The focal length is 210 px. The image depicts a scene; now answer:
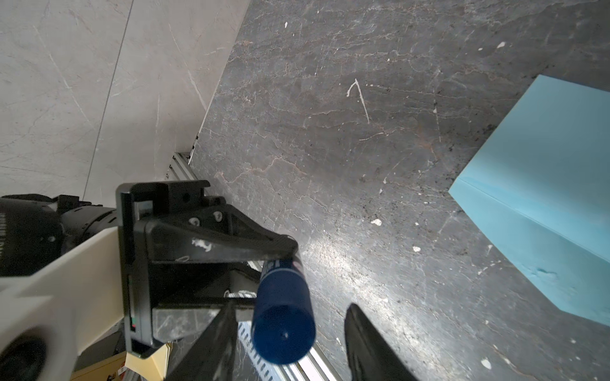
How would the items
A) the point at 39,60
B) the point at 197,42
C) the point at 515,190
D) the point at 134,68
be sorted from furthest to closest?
the point at 197,42
the point at 134,68
the point at 39,60
the point at 515,190

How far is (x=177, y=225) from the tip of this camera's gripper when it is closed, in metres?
0.075

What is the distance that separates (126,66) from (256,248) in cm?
57.3

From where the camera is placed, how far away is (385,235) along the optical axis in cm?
27.2

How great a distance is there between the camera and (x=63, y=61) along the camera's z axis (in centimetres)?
41.0

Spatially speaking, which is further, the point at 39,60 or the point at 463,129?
the point at 39,60

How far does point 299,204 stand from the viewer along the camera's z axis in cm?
35.6

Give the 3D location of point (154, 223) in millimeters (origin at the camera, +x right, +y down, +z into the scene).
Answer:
(-75, 17, 117)

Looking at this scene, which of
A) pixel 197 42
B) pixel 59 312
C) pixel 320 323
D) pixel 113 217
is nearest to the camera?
pixel 59 312

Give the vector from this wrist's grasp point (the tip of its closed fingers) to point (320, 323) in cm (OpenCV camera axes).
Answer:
(4.3, 13.4, 22.2)

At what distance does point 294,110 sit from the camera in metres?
0.378

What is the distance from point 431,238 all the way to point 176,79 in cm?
63.1

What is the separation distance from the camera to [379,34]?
298 mm

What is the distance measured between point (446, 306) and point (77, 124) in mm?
727

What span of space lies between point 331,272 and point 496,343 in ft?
0.584

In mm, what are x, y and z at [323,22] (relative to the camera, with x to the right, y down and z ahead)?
(54, -264, 356)

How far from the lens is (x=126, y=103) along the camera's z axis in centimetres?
50.6

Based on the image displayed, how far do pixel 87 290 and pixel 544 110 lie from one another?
0.366m

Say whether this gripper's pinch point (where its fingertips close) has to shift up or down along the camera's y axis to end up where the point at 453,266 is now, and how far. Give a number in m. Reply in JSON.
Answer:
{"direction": "down", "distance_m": 0.026}

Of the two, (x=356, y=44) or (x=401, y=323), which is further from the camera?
(x=356, y=44)

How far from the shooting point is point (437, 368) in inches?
9.07

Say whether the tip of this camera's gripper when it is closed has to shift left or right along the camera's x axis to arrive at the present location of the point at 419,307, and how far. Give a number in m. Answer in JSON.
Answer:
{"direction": "right", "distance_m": 0.148}

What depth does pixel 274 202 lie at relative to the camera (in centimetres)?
39.0

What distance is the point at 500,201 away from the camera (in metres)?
0.209

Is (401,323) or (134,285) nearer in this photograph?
(134,285)

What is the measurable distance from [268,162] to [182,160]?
1.113 feet

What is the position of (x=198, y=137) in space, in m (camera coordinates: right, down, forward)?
(-0.249, -0.133, 0.568)
